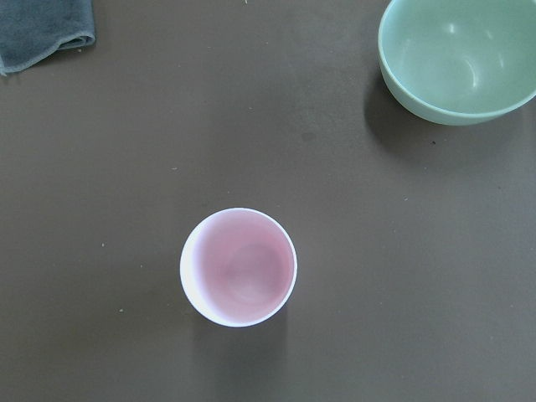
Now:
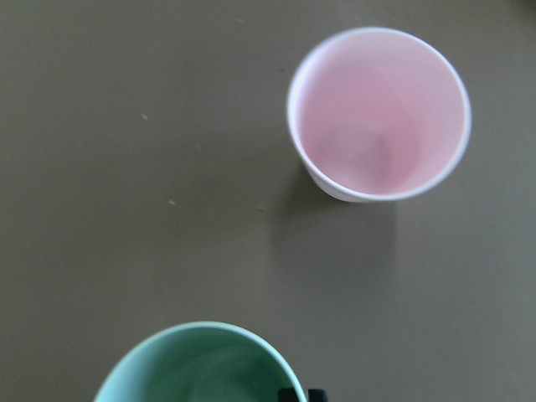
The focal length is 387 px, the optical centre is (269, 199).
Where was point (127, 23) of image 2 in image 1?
[92, 172]
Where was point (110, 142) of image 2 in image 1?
[78, 264]
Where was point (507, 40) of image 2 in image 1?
[368, 177]
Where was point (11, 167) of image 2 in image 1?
[4, 285]
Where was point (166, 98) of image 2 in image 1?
[119, 229]
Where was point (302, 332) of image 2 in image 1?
out of view
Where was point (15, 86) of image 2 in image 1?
[9, 223]
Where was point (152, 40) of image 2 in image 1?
[110, 185]
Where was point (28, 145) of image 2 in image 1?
[18, 268]
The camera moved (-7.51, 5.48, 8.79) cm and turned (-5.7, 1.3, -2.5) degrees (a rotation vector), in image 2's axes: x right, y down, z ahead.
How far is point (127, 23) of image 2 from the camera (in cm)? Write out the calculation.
Match in image 1: (92, 172)
Lens distortion: small
With the camera's turn undone = (92, 172) rotated by (5.7, -1.3, 2.5) degrees = (81, 124)
Shift in y = 124 − 23 = 101 px
Pixels from centre = 124 − 199 = -75 px
Depth = (focal length × move down − pixels from centre × move ahead) / shift = (387 × 5.48 − (-75) × 8.79) / 101 = (2120.76 − (-659.25)) / 101 = 2780.01 / 101 = 27.5 cm
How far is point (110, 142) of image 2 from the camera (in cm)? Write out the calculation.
Match in image 1: (78, 264)
Lens distortion: small
With the camera's turn undone = (78, 264) rotated by (5.7, -1.3, 2.5) degrees = (67, 217)
Shift in y = 217 − 142 = 75 px
Pixels from centre = 217 − 199 = 18 px
Depth = (focal length × move down − pixels from centre × move ahead) / shift = (387 × 5.48 − 18 × 8.79) / 75 = (2120.76 − 158.22) / 75 = 1962.54 / 75 = 26.2 cm
